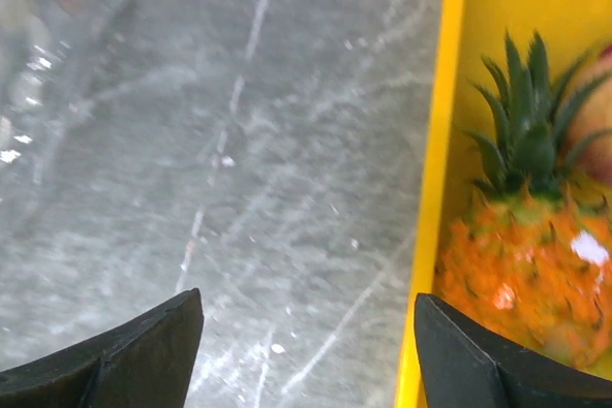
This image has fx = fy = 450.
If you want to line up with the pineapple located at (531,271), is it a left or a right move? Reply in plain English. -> For alignment with the pineapple located at (531,271), the direction of travel is right.
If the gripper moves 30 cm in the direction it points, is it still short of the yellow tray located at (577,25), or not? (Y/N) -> N
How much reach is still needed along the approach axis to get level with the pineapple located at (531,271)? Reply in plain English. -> For the fingertips to be even with the pineapple located at (531,271), the arm must advance 5.0 cm.
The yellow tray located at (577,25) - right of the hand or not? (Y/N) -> Y
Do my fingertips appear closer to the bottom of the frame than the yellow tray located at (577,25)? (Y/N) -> Y.
